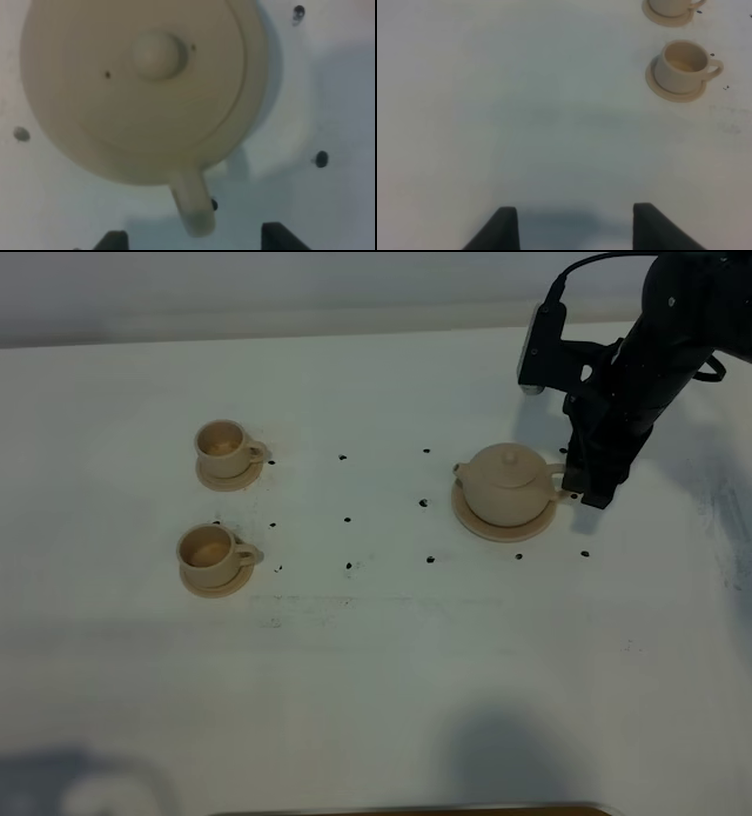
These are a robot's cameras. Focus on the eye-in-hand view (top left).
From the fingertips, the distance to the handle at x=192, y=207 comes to 1.5 centimeters.
